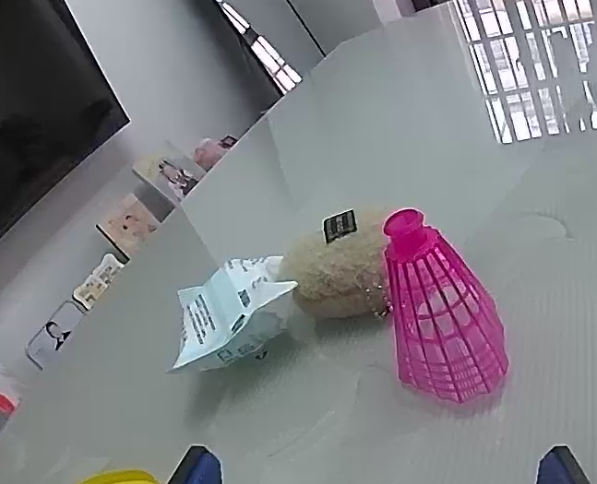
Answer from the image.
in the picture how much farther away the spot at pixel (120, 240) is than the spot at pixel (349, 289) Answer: approximately 114.8 cm
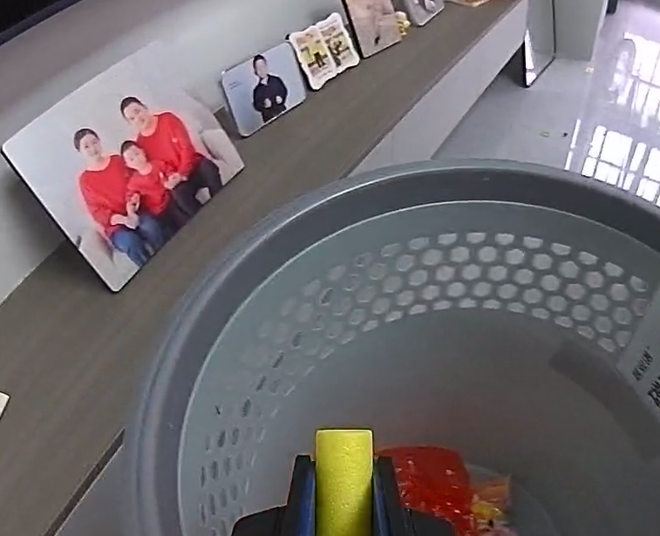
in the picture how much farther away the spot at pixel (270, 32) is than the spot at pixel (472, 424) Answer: approximately 62.3 cm
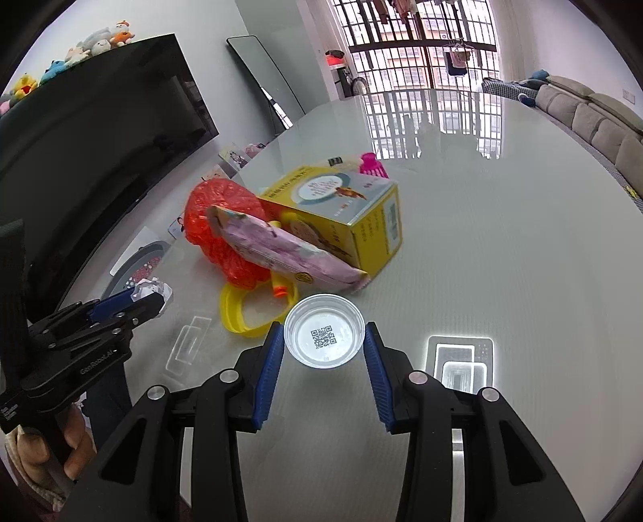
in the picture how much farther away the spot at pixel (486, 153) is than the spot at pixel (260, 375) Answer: approximately 22.5 cm
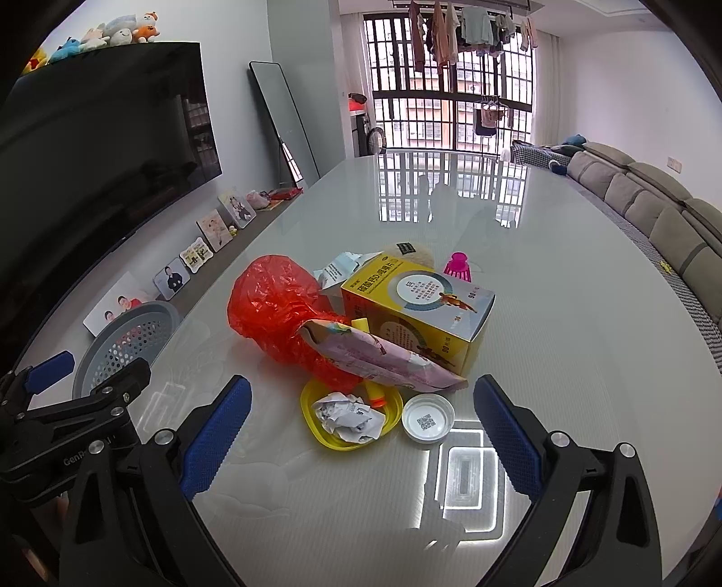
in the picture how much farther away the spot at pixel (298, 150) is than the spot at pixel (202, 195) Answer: approximately 67.8 cm
